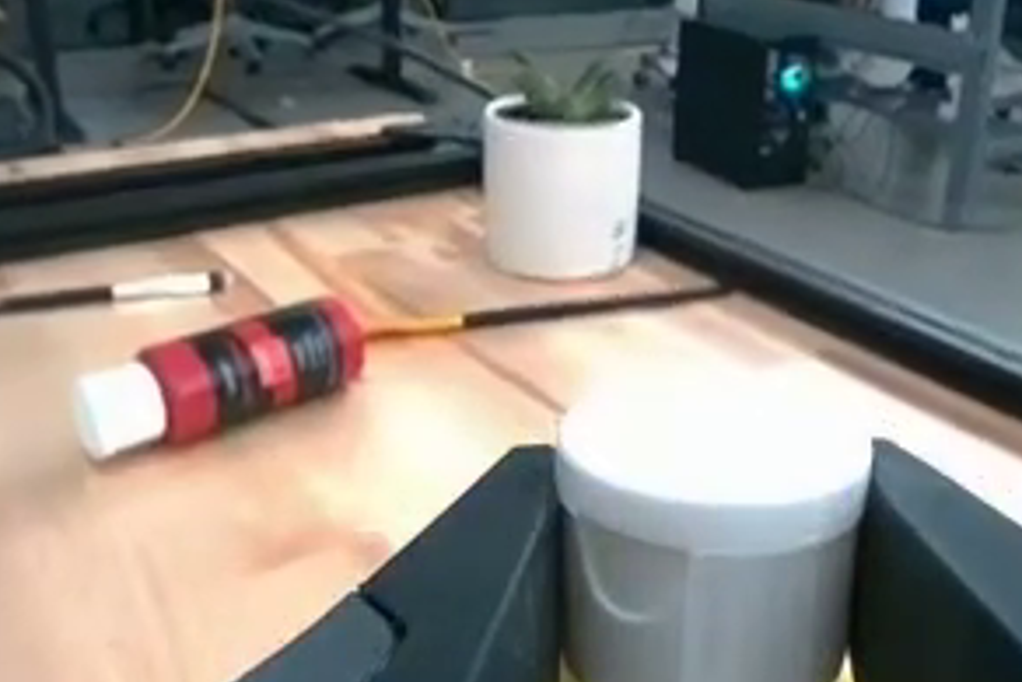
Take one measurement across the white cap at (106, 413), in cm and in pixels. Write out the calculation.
True size ≈ 2.8 cm
Endpoints: (75, 421), (163, 399)
Size in the image = sqrt((163 - 75)^2 + (421 - 399)^2) = 91 px
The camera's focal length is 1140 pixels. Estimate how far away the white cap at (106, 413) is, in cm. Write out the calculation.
Distance from the camera = focal length * true size / size in the image = 1140 * 2.8 / 91 = 35.1 cm
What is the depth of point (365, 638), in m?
0.068
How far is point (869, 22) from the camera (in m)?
3.472
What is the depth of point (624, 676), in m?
0.097
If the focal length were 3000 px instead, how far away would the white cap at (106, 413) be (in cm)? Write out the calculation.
Distance from the camera = focal length * true size / size in the image = 3000 * 2.8 / 91 = 92.3 cm
